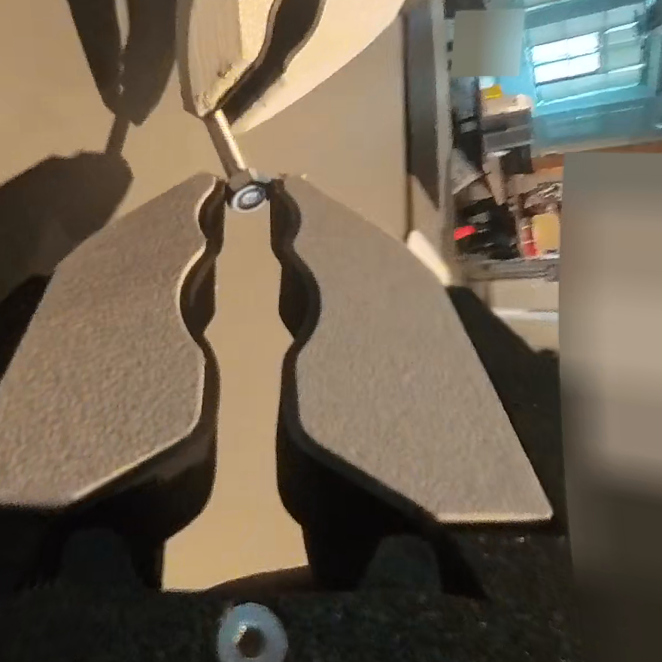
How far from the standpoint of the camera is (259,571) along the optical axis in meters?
0.224

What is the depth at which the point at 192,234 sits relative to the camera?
0.328 ft

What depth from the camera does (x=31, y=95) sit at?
0.126m

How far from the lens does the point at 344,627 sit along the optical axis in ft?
0.183

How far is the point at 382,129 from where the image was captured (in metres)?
0.396

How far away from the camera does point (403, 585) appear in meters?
0.062

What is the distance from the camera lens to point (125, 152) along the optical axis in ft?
0.515

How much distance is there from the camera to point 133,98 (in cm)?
16.0
